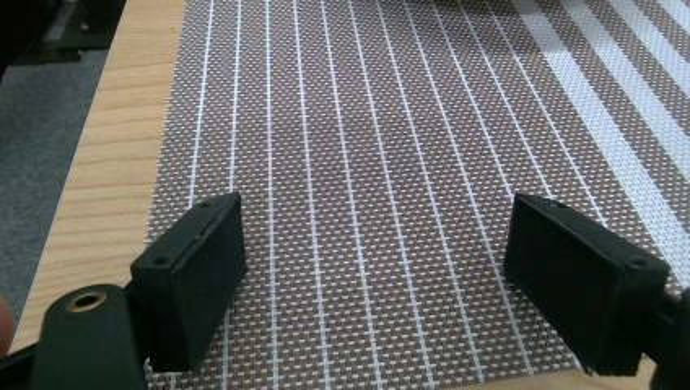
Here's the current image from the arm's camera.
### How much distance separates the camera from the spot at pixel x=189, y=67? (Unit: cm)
14.1 centimetres.

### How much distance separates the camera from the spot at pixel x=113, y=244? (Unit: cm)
10.5 centimetres.

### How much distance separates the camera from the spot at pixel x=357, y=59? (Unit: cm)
14.3 centimetres.

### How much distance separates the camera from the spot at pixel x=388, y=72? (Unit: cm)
14.0 centimetres.

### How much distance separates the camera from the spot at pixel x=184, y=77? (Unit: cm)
13.9 centimetres.

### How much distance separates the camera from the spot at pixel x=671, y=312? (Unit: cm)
5.8 centimetres.

